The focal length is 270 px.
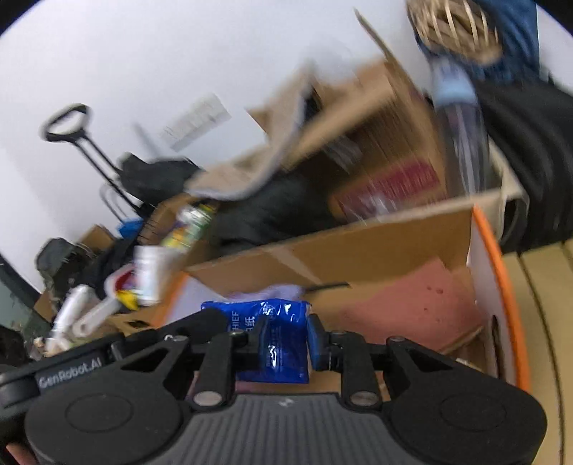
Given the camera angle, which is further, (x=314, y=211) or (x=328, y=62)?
(x=328, y=62)

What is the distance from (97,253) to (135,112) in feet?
2.962

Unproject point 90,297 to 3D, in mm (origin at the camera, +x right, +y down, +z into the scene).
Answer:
(-404, 79, 432)

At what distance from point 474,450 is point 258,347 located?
0.080 meters

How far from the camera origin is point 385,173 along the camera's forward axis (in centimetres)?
33.5

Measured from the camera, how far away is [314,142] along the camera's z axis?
11.34 inches

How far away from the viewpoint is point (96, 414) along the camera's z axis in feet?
0.132

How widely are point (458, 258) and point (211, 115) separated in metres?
0.761

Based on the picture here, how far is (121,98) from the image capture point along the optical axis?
652 millimetres

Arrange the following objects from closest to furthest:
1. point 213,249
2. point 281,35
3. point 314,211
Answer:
point 314,211 < point 213,249 < point 281,35

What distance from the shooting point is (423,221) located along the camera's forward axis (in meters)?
0.187

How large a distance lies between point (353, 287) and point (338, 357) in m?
0.179

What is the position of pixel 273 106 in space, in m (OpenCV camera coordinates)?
(-0.027, -0.284, 0.438)

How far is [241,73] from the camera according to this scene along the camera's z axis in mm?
589

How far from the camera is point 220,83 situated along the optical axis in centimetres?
61.5

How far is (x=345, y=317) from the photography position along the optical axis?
0.209 meters

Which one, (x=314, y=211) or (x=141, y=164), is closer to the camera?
(x=314, y=211)

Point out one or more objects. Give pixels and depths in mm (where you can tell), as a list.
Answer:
- crumpled blue tissue pack (247, 315)
- purple cloth (275, 292)
- pink cloth (411, 304): 183 mm
